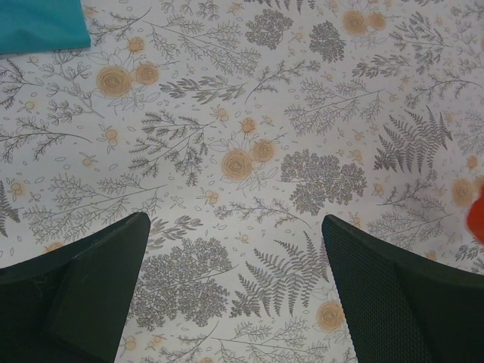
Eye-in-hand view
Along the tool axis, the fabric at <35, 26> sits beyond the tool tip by 258 millimetres.
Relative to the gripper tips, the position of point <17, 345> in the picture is lower.
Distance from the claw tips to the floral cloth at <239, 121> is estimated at 260 millimetres.
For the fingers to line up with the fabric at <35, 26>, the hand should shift 222 millimetres left.
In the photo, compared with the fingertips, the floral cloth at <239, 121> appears higher.
